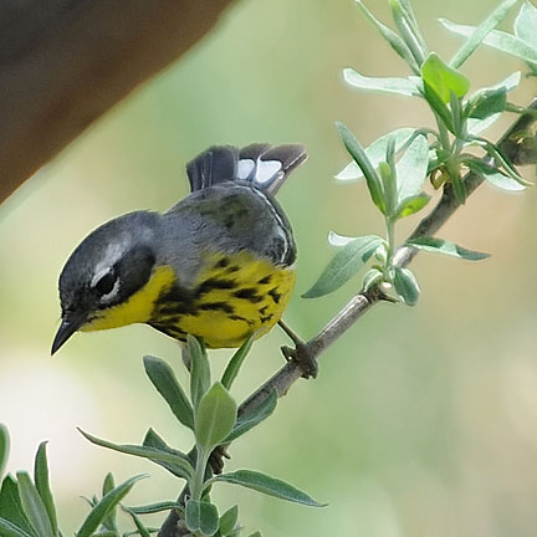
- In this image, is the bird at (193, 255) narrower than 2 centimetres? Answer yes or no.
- No.
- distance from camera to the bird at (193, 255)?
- 44.0 centimetres from the camera.
